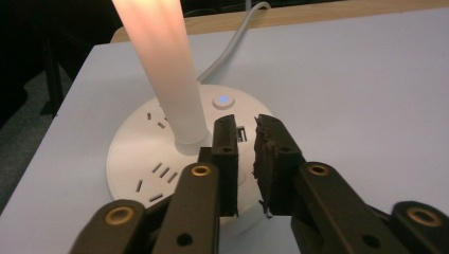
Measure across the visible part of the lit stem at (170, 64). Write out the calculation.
Actual span ≈ 2.3 cm
Edge pixels: (147, 75), (192, 55)
Span in pixels = √((192 − 147)² + (75 − 55)²) = 49 px
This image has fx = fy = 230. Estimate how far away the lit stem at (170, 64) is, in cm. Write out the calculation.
Depth = focal length × actual span ÷ span in pixels = 230 × 2.3 ÷ 49 = 10.8 cm
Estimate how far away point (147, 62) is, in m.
0.10
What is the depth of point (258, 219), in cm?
14.6
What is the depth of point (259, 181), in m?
0.10
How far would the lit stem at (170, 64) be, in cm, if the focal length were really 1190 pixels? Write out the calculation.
Depth = focal length × actual span ÷ span in pixels = 1190 × 2.3 ÷ 49 = 55.9 cm
